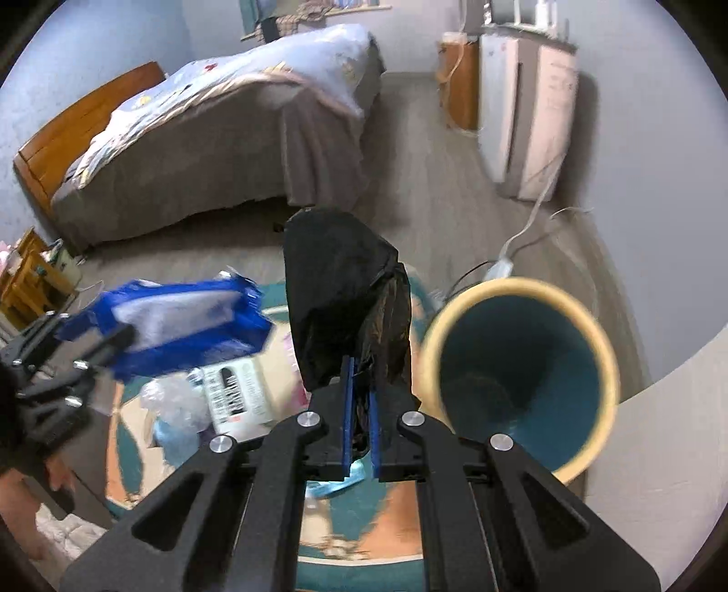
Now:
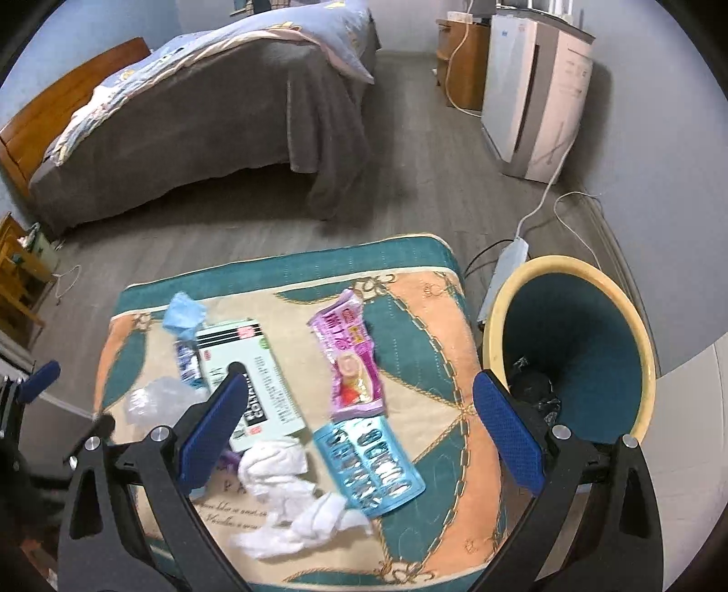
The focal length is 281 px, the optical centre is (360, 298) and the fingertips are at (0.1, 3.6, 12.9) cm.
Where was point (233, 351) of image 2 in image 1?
[224, 360]
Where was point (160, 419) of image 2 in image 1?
[166, 404]
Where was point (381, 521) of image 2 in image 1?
[329, 501]
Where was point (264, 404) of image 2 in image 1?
[244, 399]
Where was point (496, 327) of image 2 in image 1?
[432, 347]
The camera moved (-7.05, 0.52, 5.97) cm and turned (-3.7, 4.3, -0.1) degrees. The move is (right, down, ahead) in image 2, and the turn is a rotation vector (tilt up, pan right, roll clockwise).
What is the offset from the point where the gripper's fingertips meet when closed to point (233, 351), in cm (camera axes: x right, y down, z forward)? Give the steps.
Match in image 1: (224, 360)
Lens distortion: too large to triangulate
Depth by eye ≈ 25.1 cm
Right of the camera ≈ -12.5 cm
Down from the camera ≈ 5.2 cm
Offset = (right, down, depth) − fingertips = (-12.5, 5.2, 25.1) − (0.1, 3.6, 12.9) = (-12.6, 1.6, 12.2) cm
Between the fingers? no
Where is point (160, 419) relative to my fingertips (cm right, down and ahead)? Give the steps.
Match in image 1: (166, 404)
Lens distortion: too large to triangulate
Depth by eye ≈ 16.4 cm
Right of the camera ≈ -15.8 cm
Down from the camera ≈ 9.6 cm
Offset = (right, down, depth) − fingertips = (-15.8, 9.6, 16.4) − (0.1, 3.6, 12.9) = (-15.9, 6.0, 3.5) cm
Between the fingers? no
